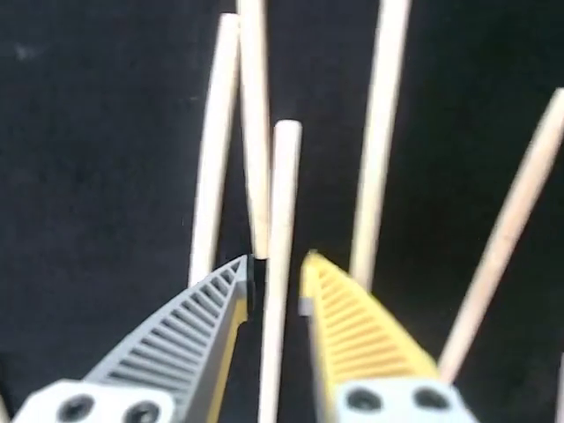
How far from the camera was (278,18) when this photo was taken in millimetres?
100

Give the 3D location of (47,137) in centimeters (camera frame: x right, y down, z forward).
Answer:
(-6.3, -2.0, 11.3)

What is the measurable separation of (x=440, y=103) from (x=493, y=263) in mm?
52

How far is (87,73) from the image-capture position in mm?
106

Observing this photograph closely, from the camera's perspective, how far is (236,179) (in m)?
0.12

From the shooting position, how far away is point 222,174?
11.5 centimetres

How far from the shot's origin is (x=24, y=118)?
0.363ft

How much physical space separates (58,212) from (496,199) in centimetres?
12.9

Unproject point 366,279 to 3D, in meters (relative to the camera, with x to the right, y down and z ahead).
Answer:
(0.029, 0.023, 0.125)

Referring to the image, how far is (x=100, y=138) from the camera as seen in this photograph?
0.11 meters

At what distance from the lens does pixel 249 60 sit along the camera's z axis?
103 millimetres

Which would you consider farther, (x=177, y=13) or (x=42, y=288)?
(x=42, y=288)

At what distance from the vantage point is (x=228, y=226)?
4.80 inches

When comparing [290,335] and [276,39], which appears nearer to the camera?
[276,39]

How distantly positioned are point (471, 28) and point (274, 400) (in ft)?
0.43

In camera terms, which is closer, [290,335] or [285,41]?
[285,41]

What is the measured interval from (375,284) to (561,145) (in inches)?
2.56

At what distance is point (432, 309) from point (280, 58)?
0.297 feet

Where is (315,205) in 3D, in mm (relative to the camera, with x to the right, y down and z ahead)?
(13, 0, 118)

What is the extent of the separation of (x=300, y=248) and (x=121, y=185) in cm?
5.7

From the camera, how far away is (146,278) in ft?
0.42
